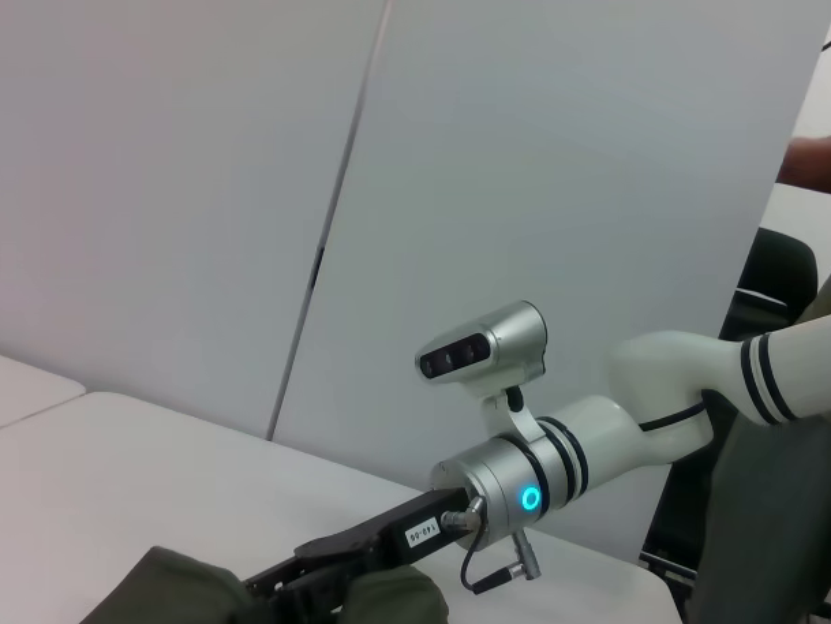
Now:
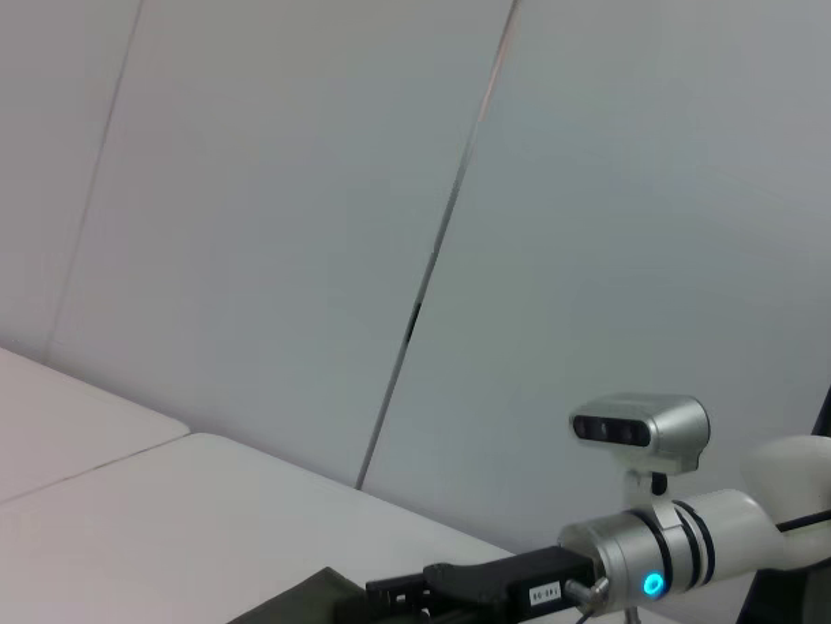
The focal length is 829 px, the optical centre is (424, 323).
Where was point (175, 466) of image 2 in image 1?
[71, 428]
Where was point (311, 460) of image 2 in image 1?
[219, 414]
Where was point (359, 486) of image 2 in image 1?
[270, 437]
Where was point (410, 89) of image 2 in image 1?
[300, 22]
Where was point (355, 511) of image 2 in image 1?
[266, 462]
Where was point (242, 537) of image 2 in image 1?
[145, 497]
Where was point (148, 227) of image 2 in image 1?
[25, 176]
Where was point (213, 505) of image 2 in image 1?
[113, 467]
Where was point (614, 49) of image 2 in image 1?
out of view
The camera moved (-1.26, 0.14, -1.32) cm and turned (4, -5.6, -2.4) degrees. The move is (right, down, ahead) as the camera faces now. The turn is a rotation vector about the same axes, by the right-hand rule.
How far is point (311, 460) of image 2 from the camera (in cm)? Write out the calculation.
Match in image 1: (219, 414)
Lens distortion: small
Corrected for the turn = (219, 414) rotated by (-4, 5.6, 2.4) degrees = (297, 464)
Shift in x = 297 - 311 = -14 px
Pixels from centre = 297 - 424 = -127 px
Depth = (focal length * move right - pixels from centre * move ahead) / shift = (829 * (-1.26) - (-127) * (-1.32)) / (-14) = (-1044.54 - 167.64) / (-14) = -1212.18 / (-14) = 86.6 cm
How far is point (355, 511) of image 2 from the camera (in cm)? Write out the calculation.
Match in image 1: (266, 462)
Lens distortion: small
Corrected for the turn = (266, 462) rotated by (-4, 5.6, 2.4) degrees = (340, 515)
Shift in x = 340 - 355 = -15 px
Pixels from centre = 340 - 424 = -84 px
Depth = (focal length * move right - pixels from centre * move ahead) / shift = (829 * (-1.26) - (-84) * (-1.32)) / (-15) = (-1044.54 - 110.88) / (-15) = -1155.42 / (-15) = 77.0 cm
